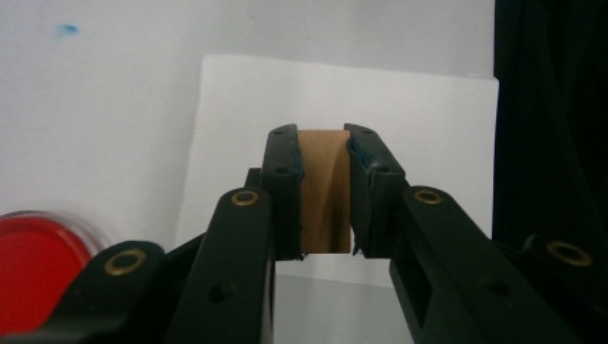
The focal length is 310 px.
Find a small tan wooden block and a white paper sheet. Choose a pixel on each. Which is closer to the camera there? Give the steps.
Small tan wooden block: pixel (326, 182), depth ≈ 9.5 cm
White paper sheet: pixel (429, 111), depth ≈ 14.9 cm
Comparison: 9.5 < 14.9
Closer: small tan wooden block
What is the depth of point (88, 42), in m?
0.167
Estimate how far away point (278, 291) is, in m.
0.142
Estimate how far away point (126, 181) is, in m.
0.154
